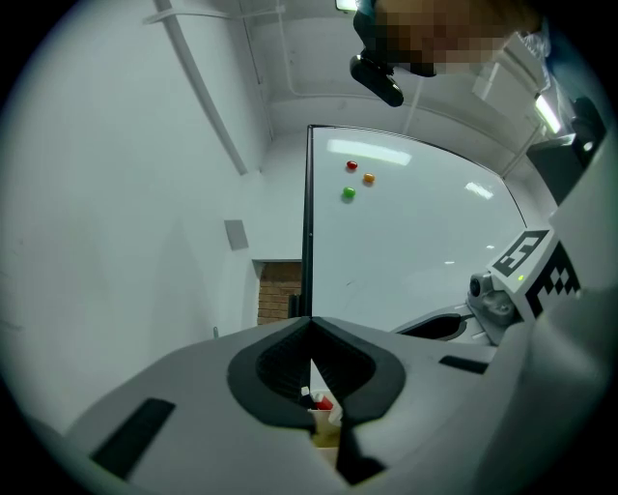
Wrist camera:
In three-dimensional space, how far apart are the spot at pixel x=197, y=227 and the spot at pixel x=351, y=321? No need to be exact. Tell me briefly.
830 mm
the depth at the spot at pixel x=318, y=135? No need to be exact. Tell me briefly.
I'd say 406 mm.
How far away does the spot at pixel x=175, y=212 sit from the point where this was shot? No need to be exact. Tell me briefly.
The camera is 515 mm from the spot at pixel x=175, y=212.
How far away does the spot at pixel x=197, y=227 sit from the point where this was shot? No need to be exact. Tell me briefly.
The depth is 661 mm.
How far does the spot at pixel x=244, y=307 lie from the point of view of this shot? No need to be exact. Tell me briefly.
It's roughly 862 mm from the lens.
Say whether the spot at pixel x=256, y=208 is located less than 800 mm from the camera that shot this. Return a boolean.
False
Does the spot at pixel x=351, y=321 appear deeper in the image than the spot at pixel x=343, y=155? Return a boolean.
False
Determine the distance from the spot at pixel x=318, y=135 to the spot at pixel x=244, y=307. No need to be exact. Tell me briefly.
Best guess: 992 mm.
